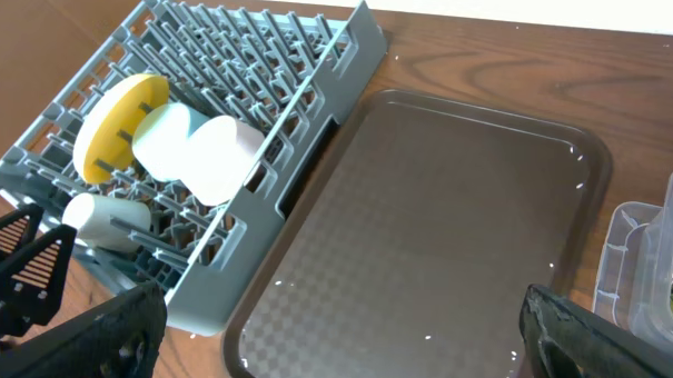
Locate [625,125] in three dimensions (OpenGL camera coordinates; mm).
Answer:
(311, 69, -382)

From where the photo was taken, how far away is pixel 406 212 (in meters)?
0.42

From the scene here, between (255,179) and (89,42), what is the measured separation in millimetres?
674

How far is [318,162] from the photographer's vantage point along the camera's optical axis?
0.49 meters

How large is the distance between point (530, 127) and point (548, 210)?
0.345ft

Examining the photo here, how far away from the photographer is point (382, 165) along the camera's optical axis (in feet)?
1.51

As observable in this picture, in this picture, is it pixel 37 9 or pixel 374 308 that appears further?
pixel 37 9

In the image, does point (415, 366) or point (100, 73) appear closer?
point (415, 366)

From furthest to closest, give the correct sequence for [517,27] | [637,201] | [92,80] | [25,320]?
[92,80] → [517,27] → [637,201] → [25,320]

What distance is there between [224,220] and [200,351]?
0.537 feet

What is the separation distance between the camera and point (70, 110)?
647 millimetres

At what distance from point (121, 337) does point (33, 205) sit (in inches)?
16.82

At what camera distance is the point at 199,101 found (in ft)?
1.81

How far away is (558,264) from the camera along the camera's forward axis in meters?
0.34

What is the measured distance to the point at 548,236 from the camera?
0.36m

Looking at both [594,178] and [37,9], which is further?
[37,9]

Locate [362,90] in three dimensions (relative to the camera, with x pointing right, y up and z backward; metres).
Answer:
(0.038, 0.144, -0.525)

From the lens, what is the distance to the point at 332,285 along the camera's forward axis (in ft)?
1.35

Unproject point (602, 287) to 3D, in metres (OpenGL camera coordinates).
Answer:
(0.241, -0.089, -0.323)

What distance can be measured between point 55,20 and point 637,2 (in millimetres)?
998

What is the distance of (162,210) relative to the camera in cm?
54.9

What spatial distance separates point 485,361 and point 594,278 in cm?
12.6

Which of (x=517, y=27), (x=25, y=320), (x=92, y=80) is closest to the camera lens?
(x=25, y=320)
